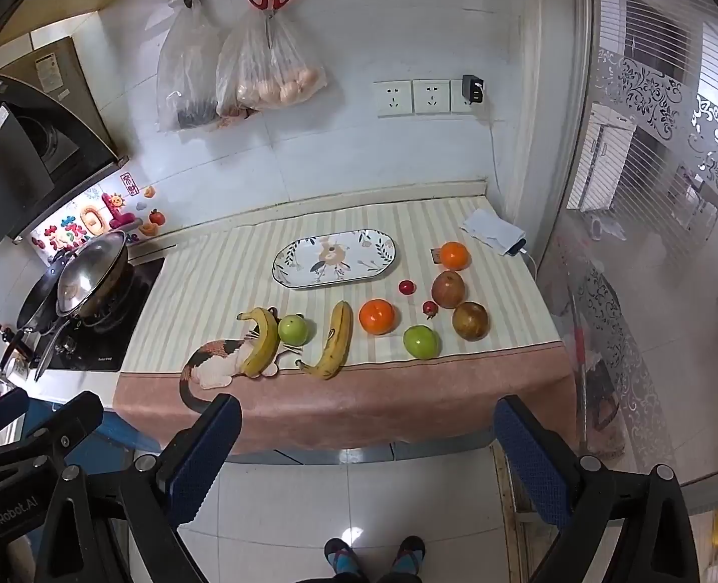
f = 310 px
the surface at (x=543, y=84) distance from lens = 443 millimetres.
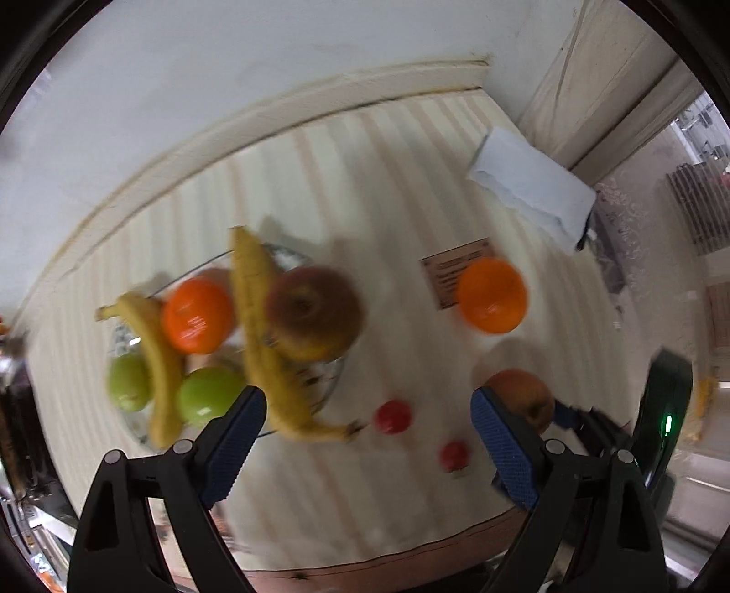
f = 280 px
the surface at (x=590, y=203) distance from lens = 225 millimetres.
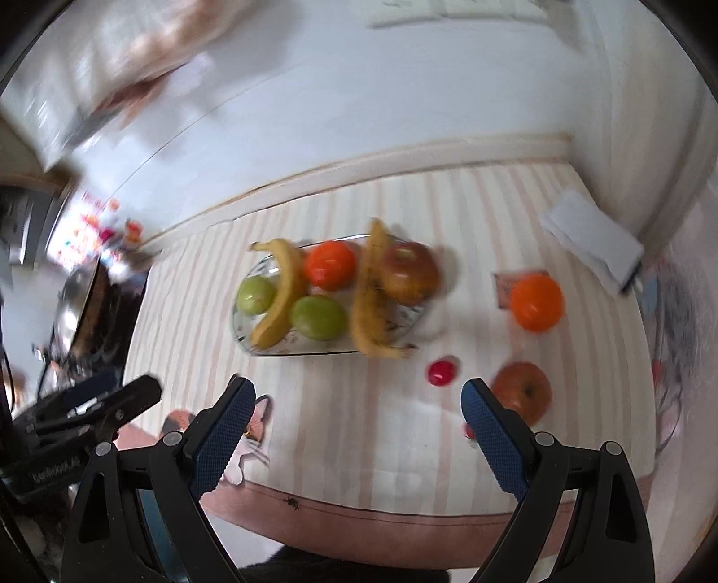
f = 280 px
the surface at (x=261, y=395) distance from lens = 345 millimetres.
